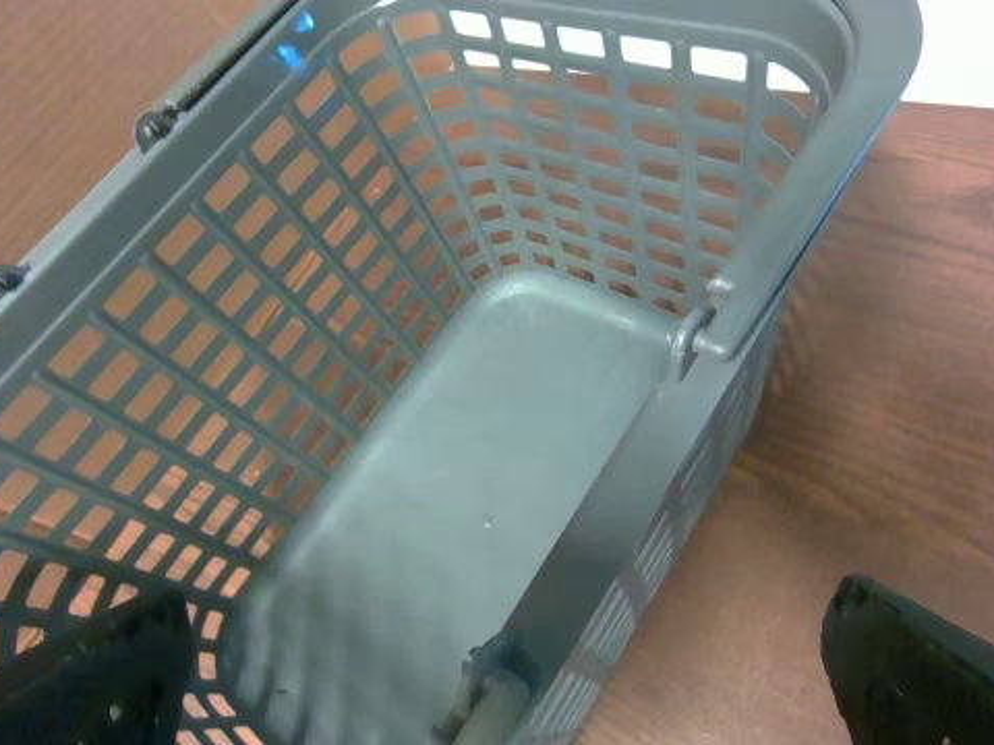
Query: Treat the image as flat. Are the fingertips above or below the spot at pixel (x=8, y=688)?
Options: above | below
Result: above
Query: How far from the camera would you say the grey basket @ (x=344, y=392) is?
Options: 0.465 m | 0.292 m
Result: 0.465 m
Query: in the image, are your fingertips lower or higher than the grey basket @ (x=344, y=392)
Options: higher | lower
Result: lower
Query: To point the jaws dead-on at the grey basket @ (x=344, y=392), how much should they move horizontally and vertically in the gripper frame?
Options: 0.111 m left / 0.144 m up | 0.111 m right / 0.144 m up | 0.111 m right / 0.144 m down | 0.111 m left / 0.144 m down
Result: 0.111 m left / 0.144 m down
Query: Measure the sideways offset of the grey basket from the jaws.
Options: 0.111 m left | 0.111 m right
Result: 0.111 m left
